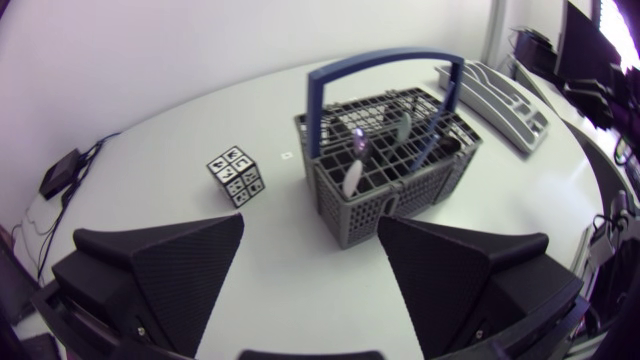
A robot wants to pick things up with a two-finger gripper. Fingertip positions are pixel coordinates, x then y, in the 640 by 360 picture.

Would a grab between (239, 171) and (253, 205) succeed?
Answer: No

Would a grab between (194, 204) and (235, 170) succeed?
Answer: No

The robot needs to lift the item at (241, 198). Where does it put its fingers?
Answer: [[213, 192], [259, 163]]

